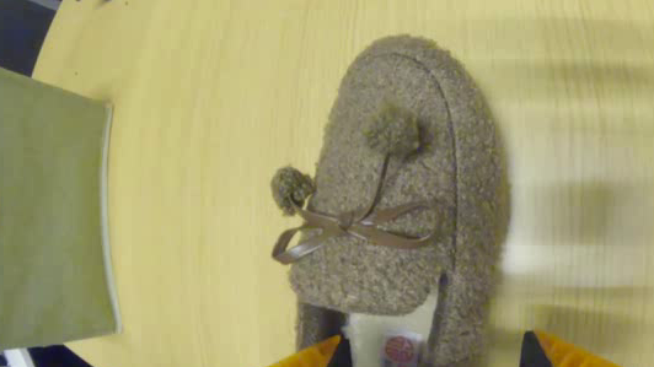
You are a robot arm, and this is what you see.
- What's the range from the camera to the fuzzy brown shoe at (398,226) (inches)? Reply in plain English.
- In this image, the depth of the fuzzy brown shoe at (398,226) is roughly 6.0 in.
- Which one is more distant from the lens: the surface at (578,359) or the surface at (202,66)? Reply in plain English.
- Between the surface at (578,359) and the surface at (202,66), the one lying at greater depth is the surface at (202,66).
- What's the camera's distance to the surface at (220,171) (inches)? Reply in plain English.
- The estimated depth of the surface at (220,171) from the camera is 11.7 in.
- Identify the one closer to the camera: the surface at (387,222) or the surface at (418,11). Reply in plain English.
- Looking at the surface at (387,222) and the surface at (418,11), what sits nearer the lens is the surface at (387,222).
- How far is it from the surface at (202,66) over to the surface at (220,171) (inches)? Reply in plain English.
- The actual distance between the surface at (202,66) and the surface at (220,171) is close to 4.5 in.
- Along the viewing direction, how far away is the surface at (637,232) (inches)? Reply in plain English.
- The picture puts the surface at (637,232) at a depth of 5.9 in.
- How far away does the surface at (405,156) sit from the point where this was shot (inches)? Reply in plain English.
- In this image, the depth of the surface at (405,156) is roughly 6.2 in.
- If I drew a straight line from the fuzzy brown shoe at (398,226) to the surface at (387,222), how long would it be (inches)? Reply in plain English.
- A straight line from the fuzzy brown shoe at (398,226) to the surface at (387,222) would be 0.2 in long.
